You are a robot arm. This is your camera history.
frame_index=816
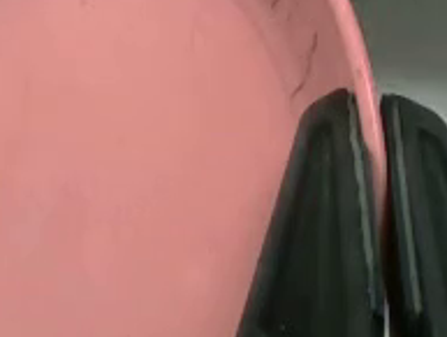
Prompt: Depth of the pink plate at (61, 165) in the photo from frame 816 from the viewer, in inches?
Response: 6.9

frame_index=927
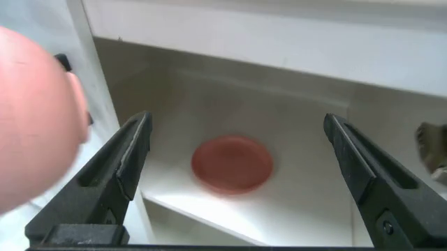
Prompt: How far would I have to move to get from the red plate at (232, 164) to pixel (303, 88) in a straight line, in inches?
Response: 14.5

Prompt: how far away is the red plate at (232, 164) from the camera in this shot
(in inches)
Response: 18.7

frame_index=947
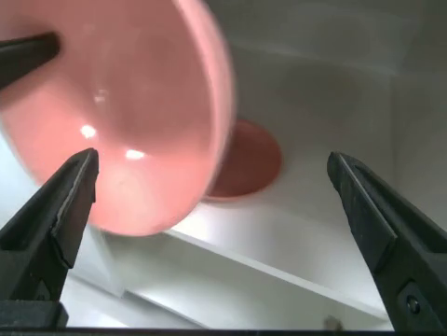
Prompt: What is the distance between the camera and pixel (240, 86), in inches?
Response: 22.5

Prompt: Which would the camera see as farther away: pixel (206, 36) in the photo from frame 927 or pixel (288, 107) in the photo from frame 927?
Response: pixel (288, 107) in the photo from frame 927

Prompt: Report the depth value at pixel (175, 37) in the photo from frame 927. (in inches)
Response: 7.9

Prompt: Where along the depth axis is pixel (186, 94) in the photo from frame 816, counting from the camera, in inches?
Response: 6.1

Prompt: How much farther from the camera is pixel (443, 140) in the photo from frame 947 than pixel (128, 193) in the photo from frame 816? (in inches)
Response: 6.1

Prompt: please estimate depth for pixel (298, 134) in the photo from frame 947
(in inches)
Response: 19.2

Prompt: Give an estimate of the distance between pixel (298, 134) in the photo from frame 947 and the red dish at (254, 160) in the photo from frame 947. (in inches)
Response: 4.1

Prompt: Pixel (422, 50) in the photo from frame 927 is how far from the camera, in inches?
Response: 5.6

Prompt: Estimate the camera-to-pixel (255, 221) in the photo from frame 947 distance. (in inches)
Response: 14.6

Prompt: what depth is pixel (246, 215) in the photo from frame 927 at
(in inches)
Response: 15.3

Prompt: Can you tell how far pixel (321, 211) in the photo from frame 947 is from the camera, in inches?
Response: 15.2

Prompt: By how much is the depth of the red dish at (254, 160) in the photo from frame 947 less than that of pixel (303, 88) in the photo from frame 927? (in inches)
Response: 10.4

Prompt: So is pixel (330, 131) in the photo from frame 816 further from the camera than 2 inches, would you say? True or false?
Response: True.

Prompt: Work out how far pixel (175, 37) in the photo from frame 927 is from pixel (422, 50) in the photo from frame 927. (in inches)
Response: 7.1

